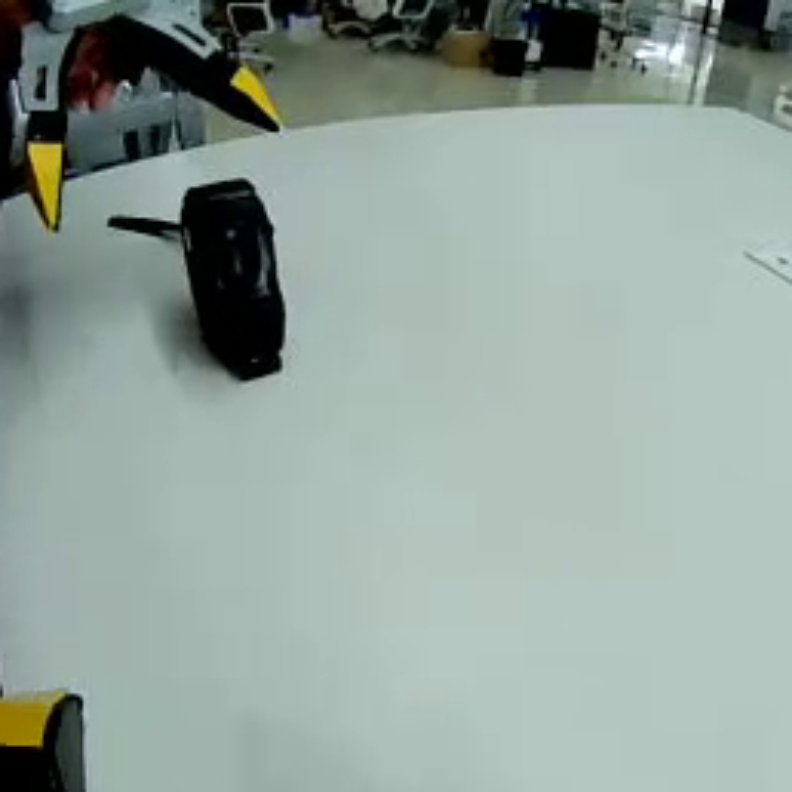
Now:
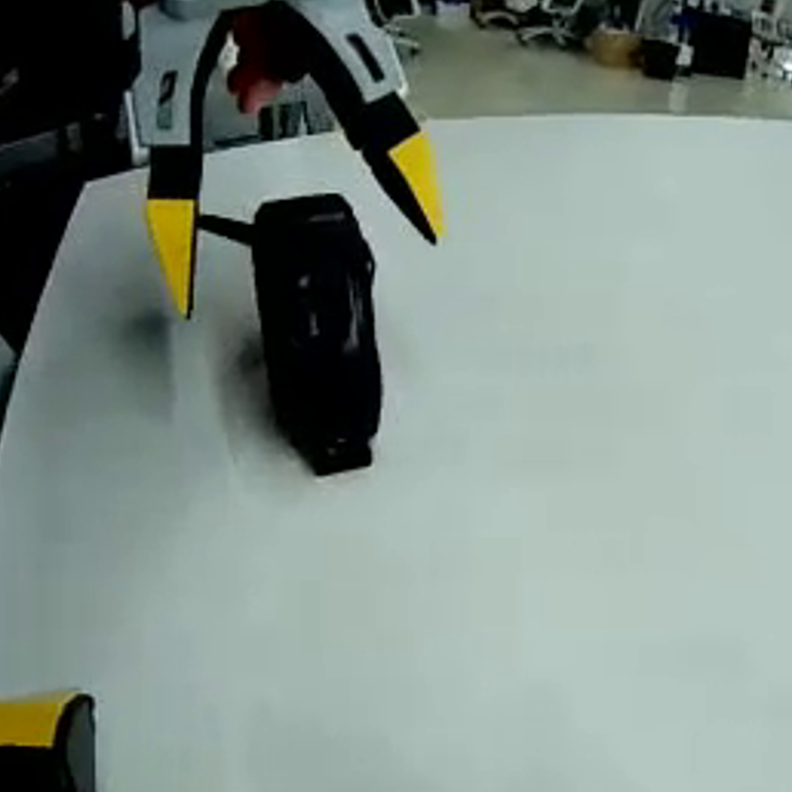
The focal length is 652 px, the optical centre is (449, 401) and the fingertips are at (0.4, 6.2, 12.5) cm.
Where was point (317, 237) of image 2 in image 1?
[232, 208]
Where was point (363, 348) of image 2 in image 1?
[271, 294]
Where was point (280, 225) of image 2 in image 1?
[200, 203]
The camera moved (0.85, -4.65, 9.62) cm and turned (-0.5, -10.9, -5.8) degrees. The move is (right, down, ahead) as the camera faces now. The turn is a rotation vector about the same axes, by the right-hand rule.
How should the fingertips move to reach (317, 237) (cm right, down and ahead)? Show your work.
Match in image 1: (232, 208)
Lens distortion: too large to triangulate
Depth ~ 24.1 cm
Right of the camera ~ -5.1 cm
Down from the camera ~ -6.3 cm
Offset = (right, down, depth) - fingertips = (-5.1, -6.3, 24.1) - (0.4, 6.2, 12.5) = (-5.5, -12.5, 11.6) cm
Between the fingers? no
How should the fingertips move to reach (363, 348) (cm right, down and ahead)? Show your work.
Match in image 1: (271, 294)
Lens distortion: too large to triangulate
Depth ~ 25.0 cm
Right of the camera = (x - centre x) * depth / focal length = (363 - 449) * 25.0 / 652 = -3.3 cm
Down from the camera = (y - centre y) * depth / focal length = (348 - 401) * 25.0 / 652 = -2.0 cm
Offset = (right, down, depth) - fingertips = (-3.3, -2.0, 25.0) - (0.4, 6.2, 12.5) = (-3.7, -8.2, 12.5) cm
Between the fingers? no
